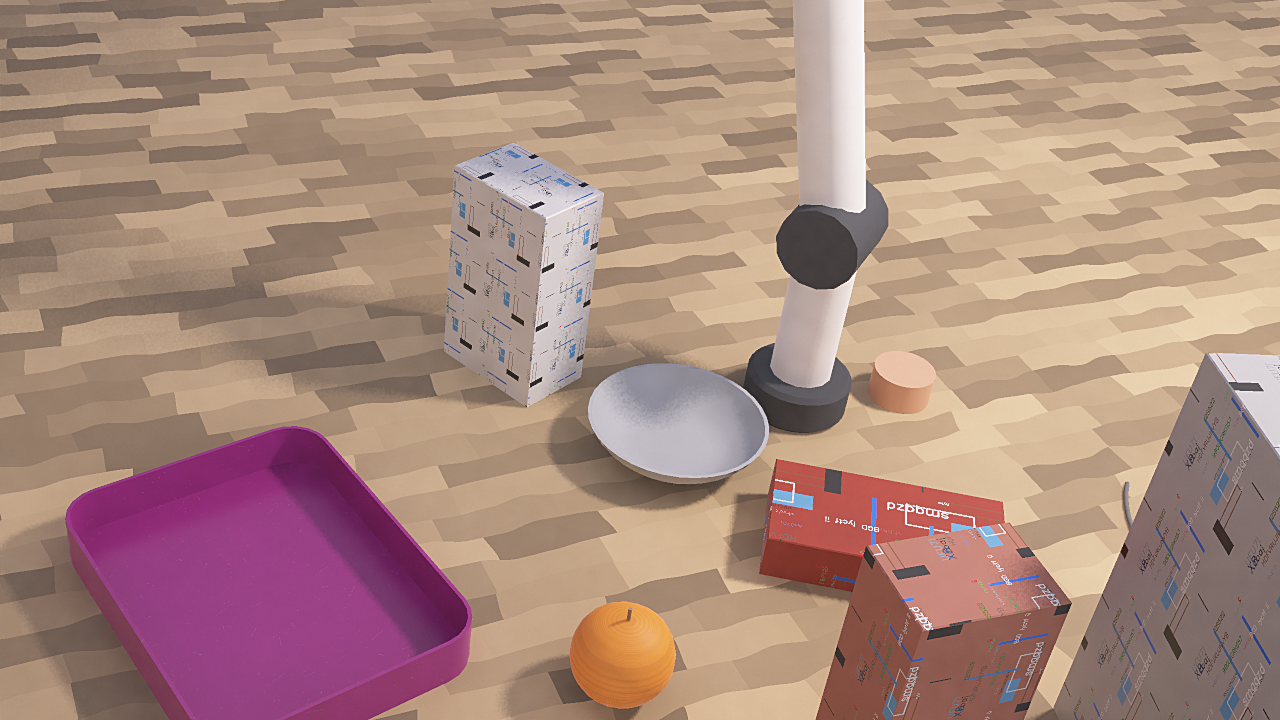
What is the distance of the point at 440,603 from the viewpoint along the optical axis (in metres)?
0.976

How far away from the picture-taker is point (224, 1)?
5.617ft

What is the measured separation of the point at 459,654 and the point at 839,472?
1.073ft

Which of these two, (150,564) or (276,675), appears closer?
(276,675)

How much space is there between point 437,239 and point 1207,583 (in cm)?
77.6

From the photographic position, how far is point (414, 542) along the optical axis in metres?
0.985

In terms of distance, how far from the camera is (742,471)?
1142mm

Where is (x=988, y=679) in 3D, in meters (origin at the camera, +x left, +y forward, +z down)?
(-0.196, 0.832, 0.179)

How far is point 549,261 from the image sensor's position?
1.099m

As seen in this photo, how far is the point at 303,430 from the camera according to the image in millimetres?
1064

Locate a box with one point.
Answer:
[520,271]

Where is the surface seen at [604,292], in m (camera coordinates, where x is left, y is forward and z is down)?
(0.032, 1.320, -0.060)

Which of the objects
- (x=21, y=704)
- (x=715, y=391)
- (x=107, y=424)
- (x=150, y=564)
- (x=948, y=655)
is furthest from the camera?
(x=715, y=391)

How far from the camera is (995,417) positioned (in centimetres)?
124.1

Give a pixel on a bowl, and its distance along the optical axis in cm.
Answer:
(678, 423), 117.4 cm

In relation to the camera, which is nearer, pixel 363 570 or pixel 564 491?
pixel 363 570

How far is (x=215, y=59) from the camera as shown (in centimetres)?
159.1

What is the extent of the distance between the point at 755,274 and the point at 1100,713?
57.5 centimetres

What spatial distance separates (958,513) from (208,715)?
1.756 ft
